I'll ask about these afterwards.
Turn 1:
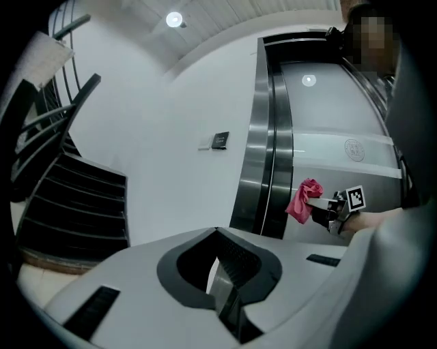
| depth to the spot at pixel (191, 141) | 62.9 cm |
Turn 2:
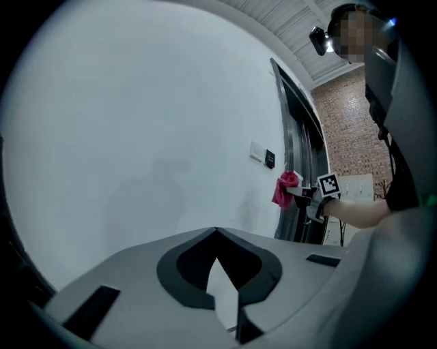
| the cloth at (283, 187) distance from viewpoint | 32.7 cm |
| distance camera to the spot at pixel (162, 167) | 28.9 cm |
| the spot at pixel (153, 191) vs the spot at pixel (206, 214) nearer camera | The spot at pixel (153, 191) |
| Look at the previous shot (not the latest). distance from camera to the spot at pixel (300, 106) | 48.9 cm |
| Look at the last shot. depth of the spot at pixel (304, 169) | 110.0 cm |
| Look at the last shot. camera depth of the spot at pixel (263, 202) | 46.4 cm |
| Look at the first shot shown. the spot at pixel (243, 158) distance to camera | 39.2 cm |
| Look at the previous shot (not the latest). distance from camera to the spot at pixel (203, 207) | 42.4 cm |
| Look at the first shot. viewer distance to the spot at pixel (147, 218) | 67.5 cm |
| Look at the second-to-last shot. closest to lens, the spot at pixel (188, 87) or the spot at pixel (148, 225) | The spot at pixel (148, 225) |
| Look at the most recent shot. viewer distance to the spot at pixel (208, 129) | 37.5 cm |
